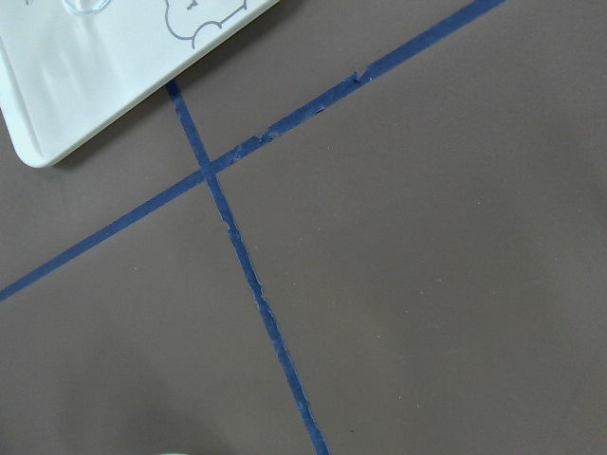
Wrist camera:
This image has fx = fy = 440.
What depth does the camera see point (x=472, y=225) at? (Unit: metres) Somewhere near 0.268 m.
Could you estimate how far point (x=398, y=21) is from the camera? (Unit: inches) 11.0 in or so.
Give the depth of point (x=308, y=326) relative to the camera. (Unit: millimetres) It's 312 mm away.
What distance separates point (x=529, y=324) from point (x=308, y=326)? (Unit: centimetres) About 14.1 cm.
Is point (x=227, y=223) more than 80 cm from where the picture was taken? nope
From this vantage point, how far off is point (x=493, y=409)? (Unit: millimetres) Roughly 268 mm.
